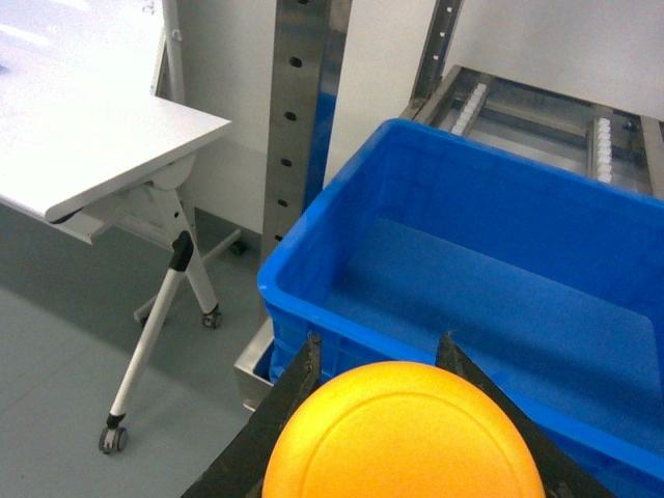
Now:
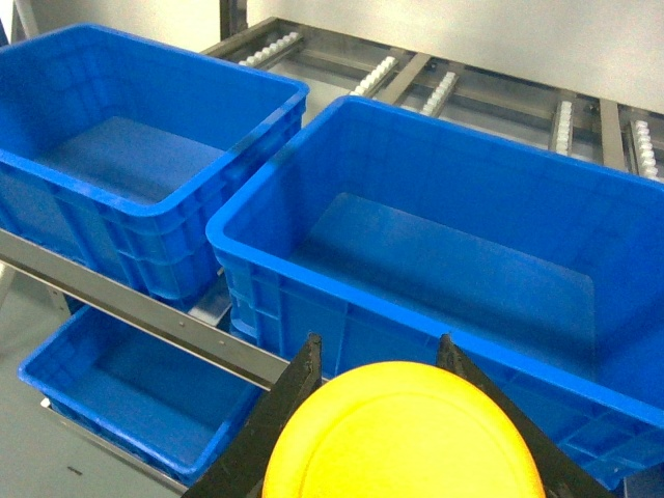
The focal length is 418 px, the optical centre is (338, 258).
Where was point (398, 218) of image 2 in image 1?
[440, 247]
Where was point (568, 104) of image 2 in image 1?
[606, 121]
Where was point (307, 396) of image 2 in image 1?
on the gripper
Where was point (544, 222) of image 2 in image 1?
[601, 260]
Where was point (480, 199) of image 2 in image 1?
[532, 233]
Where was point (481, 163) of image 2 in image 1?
[538, 196]
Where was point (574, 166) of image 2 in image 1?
[644, 204]
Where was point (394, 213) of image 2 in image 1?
[435, 241]
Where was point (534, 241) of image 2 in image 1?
[588, 278]
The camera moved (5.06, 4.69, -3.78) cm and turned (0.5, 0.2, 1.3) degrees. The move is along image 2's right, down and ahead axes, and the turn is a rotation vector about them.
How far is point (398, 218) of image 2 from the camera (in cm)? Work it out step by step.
Match in image 1: (440, 247)
Lens distortion: small
Corrected for the turn = (440, 247) rotated by (-0.5, -0.2, -1.3) degrees = (438, 248)
Parallax in x = 438 − 398 = 40 px
Pixels from centre = 438 − 338 = 100 px
Depth = (focal length × move right − pixels from centre × move ahead) ÷ parallax = (418 × 5.06 − 100 × (-3.78)) ÷ 40 = (2115.08 − (-378)) ÷ 40 = 2493.08 ÷ 40 = 62.3 cm
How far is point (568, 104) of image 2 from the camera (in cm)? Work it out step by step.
Match in image 1: (606, 121)
Lens distortion: small
Corrected for the turn = (606, 121) rotated by (-0.5, -0.2, -1.3) degrees = (600, 119)
Parallax in x = 600 − 568 = 32 px
Pixels from centre = 600 − 338 = 262 px
Depth = (focal length × move right − pixels from centre × move ahead) ÷ parallax = (418 × 5.06 − 262 × (-3.78)) ÷ 32 = (2115.08 − (-990.36)) ÷ 32 = 3105.44 ÷ 32 = 97.0 cm
